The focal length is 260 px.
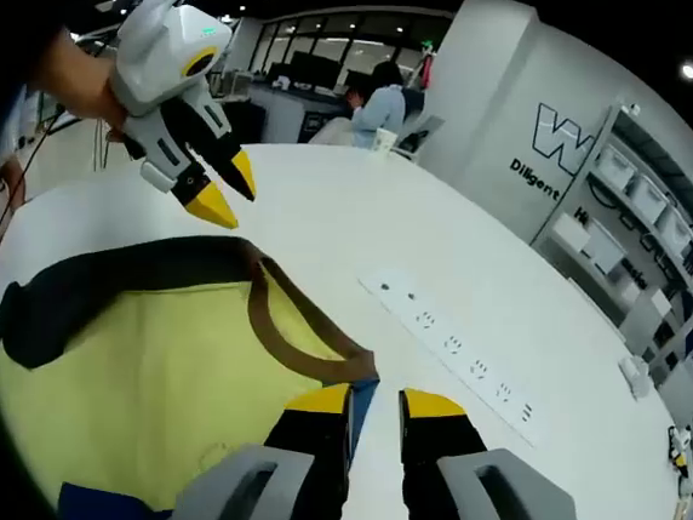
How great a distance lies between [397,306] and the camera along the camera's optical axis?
27.4 centimetres

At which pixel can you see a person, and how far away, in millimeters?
(381, 101), 1617 millimeters

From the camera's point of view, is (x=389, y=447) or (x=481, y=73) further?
(x=481, y=73)

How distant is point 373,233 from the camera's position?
37.6 centimetres

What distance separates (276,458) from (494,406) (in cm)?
24.2

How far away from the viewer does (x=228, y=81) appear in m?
3.760

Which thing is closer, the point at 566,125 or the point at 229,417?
the point at 229,417

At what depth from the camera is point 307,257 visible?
291mm

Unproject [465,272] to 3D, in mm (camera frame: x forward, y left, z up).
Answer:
(379, -190, -19)

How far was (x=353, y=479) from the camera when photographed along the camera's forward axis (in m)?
0.127

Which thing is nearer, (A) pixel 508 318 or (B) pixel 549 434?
(B) pixel 549 434

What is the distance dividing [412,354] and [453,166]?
7.269 feet

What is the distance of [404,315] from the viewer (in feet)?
0.871

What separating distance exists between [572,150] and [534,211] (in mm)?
696

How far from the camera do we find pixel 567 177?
1492mm

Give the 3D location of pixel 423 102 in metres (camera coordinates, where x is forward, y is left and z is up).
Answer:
(1.983, -0.675, 1.477)

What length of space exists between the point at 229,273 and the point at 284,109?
213.6 cm

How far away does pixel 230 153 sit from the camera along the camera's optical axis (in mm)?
192

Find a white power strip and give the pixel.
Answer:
[453,343]
